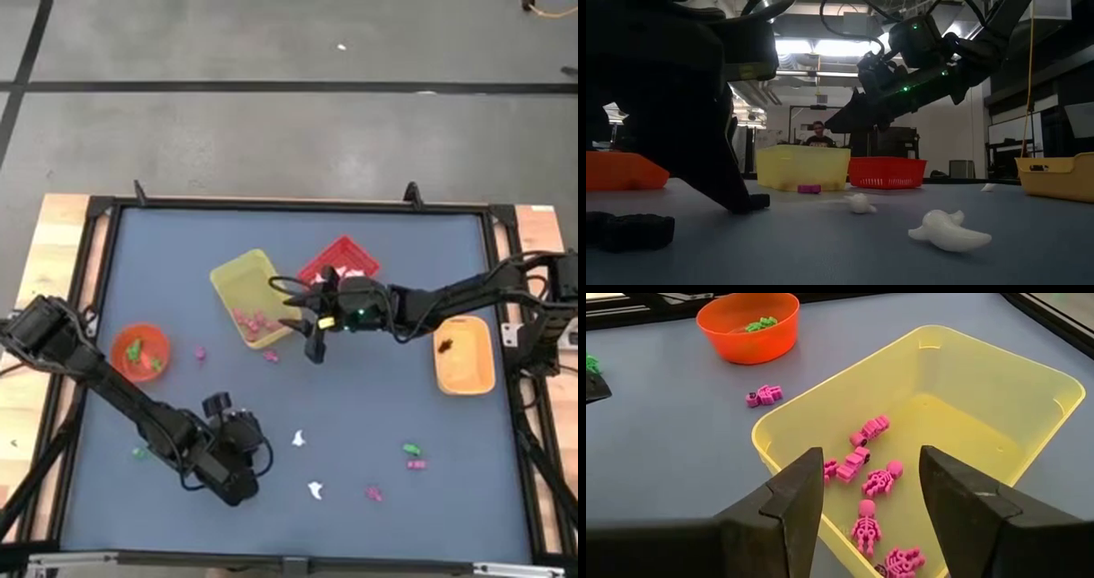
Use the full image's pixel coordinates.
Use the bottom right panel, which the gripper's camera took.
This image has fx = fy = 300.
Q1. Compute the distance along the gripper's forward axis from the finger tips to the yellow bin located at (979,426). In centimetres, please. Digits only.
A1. 13.7

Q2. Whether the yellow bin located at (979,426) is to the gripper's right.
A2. Yep.

